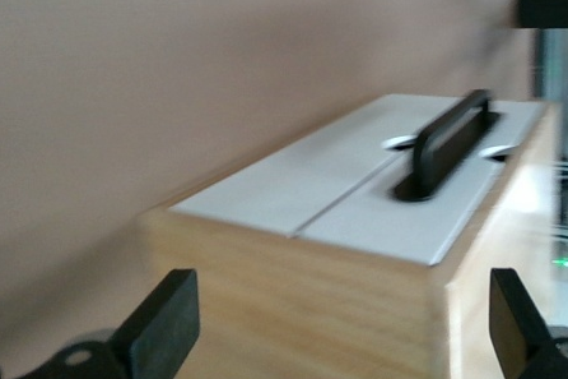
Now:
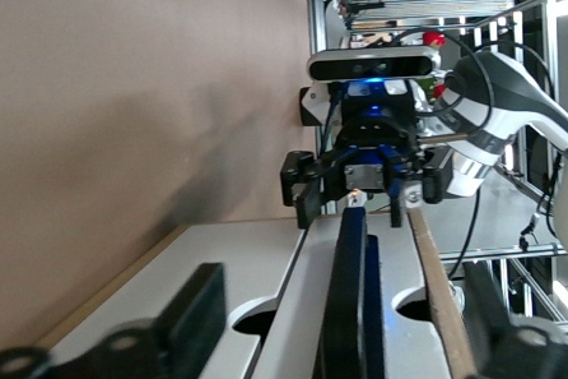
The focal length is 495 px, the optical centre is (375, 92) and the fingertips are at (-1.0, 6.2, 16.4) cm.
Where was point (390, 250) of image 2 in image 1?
[511, 124]
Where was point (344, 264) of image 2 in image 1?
[445, 116]
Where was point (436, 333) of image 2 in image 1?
[496, 168]
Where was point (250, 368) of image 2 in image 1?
[384, 164]
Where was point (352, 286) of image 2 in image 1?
[439, 126]
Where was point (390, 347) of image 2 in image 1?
[458, 169]
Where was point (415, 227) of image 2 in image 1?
[542, 112]
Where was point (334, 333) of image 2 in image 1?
[416, 149]
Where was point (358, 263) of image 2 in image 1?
[457, 118]
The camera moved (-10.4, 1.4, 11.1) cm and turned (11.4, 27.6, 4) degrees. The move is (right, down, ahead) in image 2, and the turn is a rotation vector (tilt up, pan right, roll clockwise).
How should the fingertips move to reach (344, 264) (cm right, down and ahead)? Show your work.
Same point in image 1: (445, 116)
Lens distortion: small
Corrected for the turn = (445, 116) rotated by (-11.4, -27.6, -4) degrees = (202, 226)
Disparity in x = 202 - 344 = -142 px
Pixels from centre = 202 - 375 = -173 px
Depth = (focal length × move right - pixels from centre × move ahead) / disparity = (495 × (-10.4) - (-173) × 11.1) / (-142) = (-5148 - (-1920.3)) / (-142) = -3227.7 / (-142) = 22.7 cm
Right of the camera = (x - centre x) × depth / focal length = (344 - 375) × 22.7 / 495 = -1.4 cm
Down from the camera = (y - centre y) × depth / focal length = (264 - 92) × 22.7 / 495 = 7.9 cm
From the fingertips = (right, down, depth) - fingertips = (-1.4, 7.9, 22.7) - (-1.0, 6.2, 16.4) = (-0.4, 1.7, 6.3) cm
If I closed now, would that point be between the fingertips? no
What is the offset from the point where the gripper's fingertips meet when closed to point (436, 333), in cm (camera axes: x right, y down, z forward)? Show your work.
Same point in image 1: (496, 168)
Lens distortion: small
Corrected for the turn = (496, 168) rotated by (-11.4, -27.6, -4) degrees = (261, 274)
Disparity in x = 261 - 436 = -175 px
Pixels from centre = 261 - 375 = -114 px
Depth = (focal length × move right - pixels from centre × move ahead) / disparity = (495 × (-10.4) - (-114) × 11.1) / (-175) = (-5148 - (-1265.4)) / (-175) = -3882.6 / (-175) = 22.2 cm
Right of the camera = (x - centre x) × depth / focal length = (436 - 375) × 22.2 / 495 = 2.7 cm
Down from the camera = (y - centre y) × depth / focal length = (333 - 92) × 22.2 / 495 = 10.8 cm
From the fingertips = (right, down, depth) - fingertips = (2.7, 10.8, 22.2) - (-1.0, 6.2, 16.4) = (3.7, 4.6, 5.8) cm
If I closed now, would that point be between the fingertips? no
